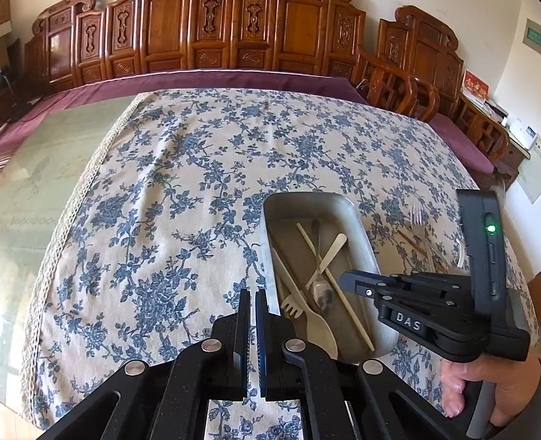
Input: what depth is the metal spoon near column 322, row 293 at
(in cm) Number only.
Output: 28.0
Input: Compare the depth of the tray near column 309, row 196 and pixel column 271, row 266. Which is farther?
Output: tray near column 309, row 196
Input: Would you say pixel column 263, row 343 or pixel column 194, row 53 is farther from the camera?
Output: pixel column 194, row 53
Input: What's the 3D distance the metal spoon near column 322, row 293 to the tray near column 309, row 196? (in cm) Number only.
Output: 12.3
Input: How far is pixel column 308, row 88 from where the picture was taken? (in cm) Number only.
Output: 99.1
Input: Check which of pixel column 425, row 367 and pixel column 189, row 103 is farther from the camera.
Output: pixel column 189, row 103
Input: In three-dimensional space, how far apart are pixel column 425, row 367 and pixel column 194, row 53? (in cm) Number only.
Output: 144.0
